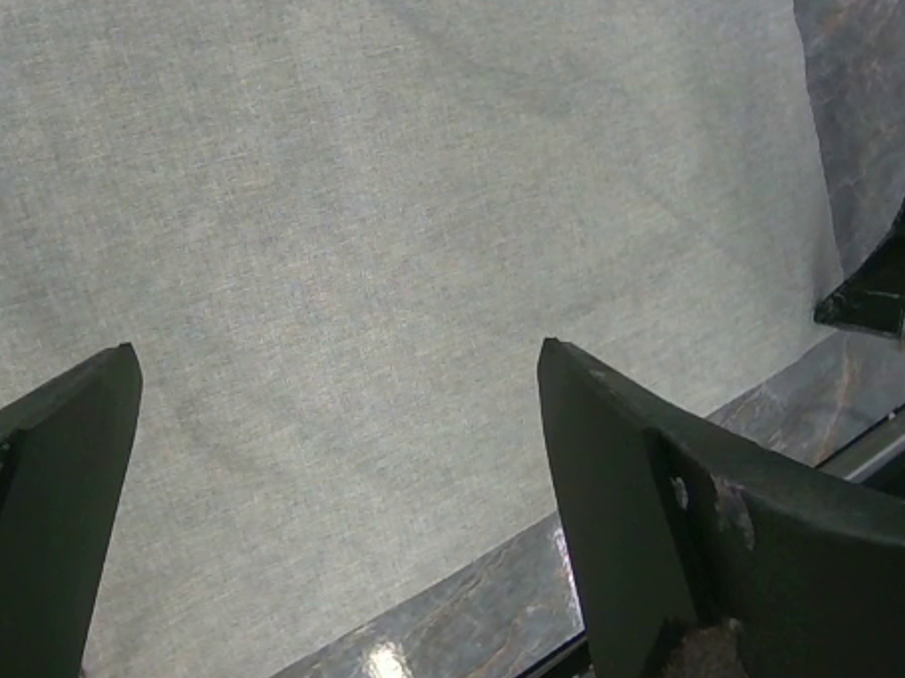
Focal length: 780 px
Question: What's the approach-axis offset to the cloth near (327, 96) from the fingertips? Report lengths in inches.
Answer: 7.9 inches

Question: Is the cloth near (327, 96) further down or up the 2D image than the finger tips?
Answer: up

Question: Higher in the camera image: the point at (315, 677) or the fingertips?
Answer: the fingertips

